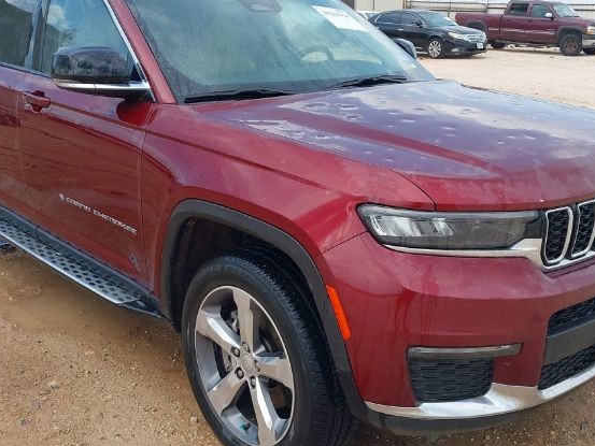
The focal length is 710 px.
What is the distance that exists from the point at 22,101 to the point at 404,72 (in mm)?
2005

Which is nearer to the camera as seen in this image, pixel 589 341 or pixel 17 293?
pixel 589 341

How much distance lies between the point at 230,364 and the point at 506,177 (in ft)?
4.20

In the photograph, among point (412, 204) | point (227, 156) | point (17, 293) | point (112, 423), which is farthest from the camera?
point (17, 293)

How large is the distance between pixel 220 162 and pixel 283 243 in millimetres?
446

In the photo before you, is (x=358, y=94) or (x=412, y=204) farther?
(x=358, y=94)

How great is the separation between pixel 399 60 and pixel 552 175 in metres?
1.79

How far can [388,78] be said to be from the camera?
353cm

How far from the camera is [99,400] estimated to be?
10.7ft

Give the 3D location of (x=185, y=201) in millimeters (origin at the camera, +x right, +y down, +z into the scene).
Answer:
(-424, -83, 2709)

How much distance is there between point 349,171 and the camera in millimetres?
2217

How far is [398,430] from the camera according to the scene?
7.49 ft

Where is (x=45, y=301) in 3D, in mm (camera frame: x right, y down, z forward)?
(-1487, 461, 4266)

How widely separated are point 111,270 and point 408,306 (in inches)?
67.9

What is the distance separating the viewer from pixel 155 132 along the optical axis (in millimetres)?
2856

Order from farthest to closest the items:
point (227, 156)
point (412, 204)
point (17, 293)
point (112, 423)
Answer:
point (17, 293), point (112, 423), point (227, 156), point (412, 204)

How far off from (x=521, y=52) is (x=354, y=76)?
24.8 m

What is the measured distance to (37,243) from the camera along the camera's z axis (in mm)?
3969

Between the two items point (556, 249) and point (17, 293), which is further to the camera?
point (17, 293)

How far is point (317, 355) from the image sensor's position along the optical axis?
235 cm

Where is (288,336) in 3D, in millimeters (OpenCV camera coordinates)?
(-28, 376, 2385)

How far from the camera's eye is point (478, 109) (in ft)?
9.71

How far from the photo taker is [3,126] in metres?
3.94
